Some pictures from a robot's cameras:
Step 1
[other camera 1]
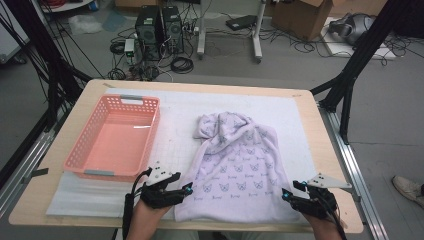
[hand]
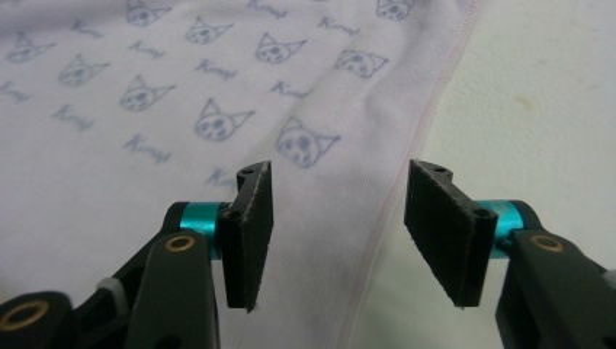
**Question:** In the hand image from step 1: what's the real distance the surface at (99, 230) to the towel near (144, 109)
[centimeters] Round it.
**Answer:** 7

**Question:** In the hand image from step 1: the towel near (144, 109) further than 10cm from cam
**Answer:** yes

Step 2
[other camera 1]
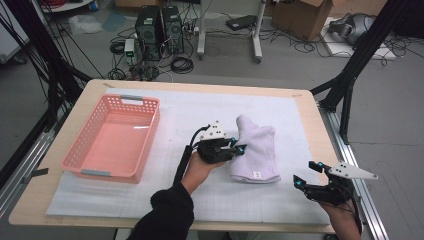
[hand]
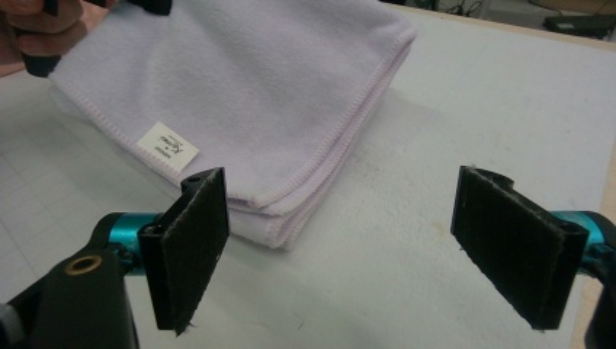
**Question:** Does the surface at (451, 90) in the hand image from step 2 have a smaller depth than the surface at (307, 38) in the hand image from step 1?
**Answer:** no

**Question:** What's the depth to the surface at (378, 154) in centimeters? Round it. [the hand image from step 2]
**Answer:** 24

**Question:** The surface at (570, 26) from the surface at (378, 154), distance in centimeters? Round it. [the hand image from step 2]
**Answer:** 218

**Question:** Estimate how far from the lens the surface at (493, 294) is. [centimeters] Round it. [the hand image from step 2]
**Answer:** 16

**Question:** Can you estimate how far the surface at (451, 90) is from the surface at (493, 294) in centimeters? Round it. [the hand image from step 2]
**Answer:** 19

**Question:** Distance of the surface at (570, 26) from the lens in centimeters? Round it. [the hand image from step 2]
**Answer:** 172

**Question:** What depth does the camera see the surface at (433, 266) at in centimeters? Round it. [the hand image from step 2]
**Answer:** 17

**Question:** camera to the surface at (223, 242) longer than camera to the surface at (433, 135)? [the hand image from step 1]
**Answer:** no

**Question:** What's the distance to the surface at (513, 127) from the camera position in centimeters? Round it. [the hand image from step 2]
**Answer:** 25

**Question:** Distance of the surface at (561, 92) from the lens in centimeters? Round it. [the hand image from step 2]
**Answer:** 28

